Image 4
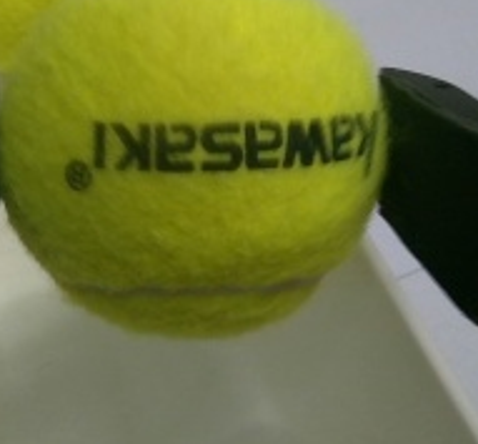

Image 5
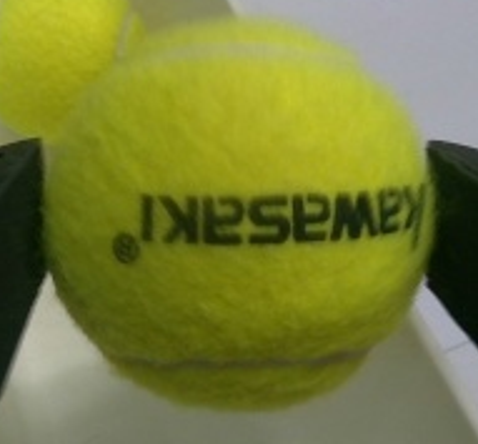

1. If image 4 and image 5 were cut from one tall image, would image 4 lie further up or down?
down
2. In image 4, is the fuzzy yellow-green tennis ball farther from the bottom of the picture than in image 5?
yes
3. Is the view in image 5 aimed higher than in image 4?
yes
